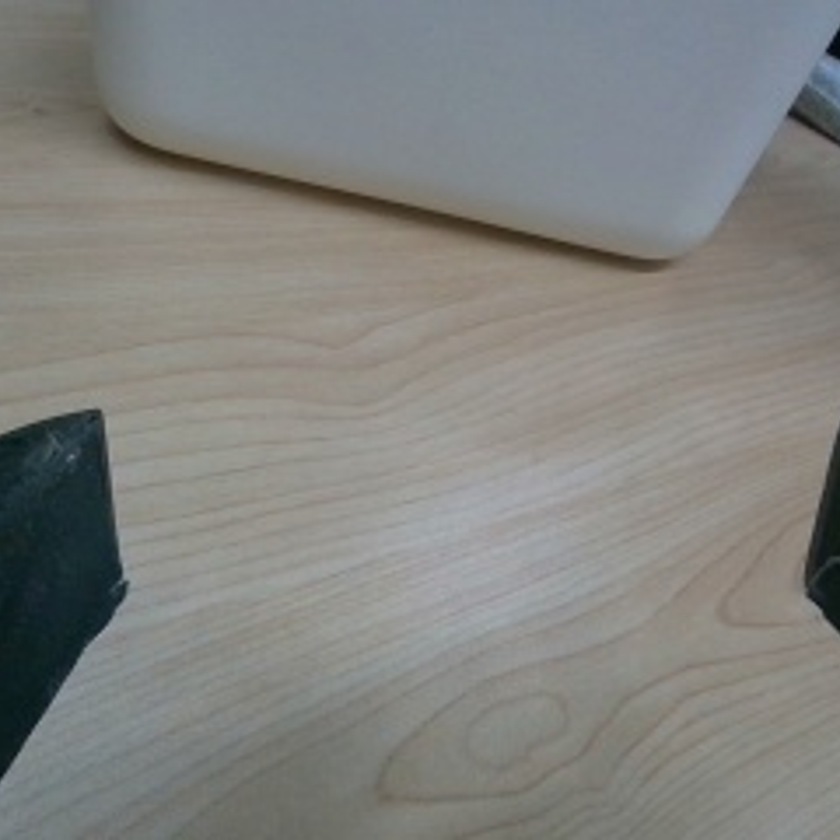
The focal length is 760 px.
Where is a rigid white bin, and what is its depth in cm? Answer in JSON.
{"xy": [565, 120], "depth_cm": 25.3}
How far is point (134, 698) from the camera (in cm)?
14.0
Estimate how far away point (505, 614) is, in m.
0.171
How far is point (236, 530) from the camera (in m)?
0.172
